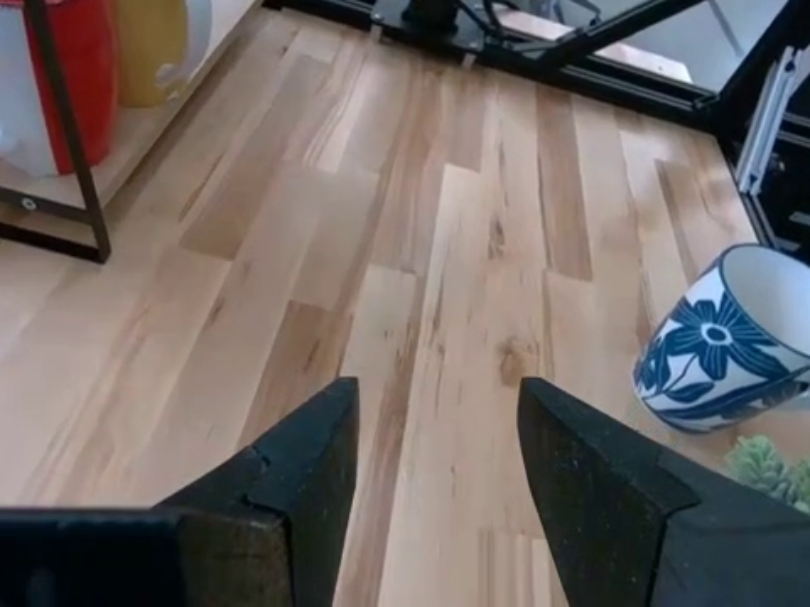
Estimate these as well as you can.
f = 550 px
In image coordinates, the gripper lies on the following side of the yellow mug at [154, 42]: right.
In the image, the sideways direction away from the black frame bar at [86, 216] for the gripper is right.
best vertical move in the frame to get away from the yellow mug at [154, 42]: down
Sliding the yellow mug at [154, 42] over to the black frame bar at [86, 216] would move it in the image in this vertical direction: down.
